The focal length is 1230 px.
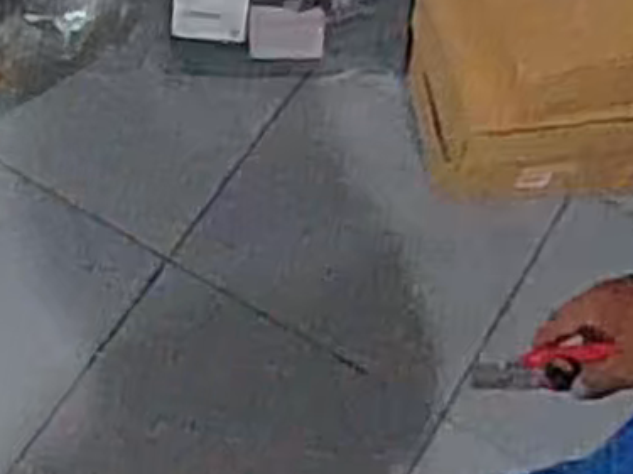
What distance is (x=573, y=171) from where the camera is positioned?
163.2 cm

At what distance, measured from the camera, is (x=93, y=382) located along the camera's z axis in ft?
5.051

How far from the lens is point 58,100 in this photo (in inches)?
66.73

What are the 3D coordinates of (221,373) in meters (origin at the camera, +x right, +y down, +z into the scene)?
(-0.124, 0.179, 1.614)

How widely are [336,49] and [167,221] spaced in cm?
34.2

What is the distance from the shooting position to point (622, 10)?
165.3 centimetres

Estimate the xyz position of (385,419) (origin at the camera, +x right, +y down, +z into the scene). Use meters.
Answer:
(0.084, 0.231, 1.602)

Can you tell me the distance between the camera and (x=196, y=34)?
169.0 centimetres

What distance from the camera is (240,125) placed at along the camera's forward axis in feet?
5.816

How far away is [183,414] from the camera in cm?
156.7

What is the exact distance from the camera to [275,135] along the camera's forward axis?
1788mm

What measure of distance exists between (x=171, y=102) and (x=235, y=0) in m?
0.181

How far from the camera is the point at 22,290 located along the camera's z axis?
1668 mm

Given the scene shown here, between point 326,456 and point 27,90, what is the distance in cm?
64.0

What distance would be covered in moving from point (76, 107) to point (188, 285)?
301 mm

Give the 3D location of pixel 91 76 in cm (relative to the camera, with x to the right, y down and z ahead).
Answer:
(-31.4, -22.6, 169.6)
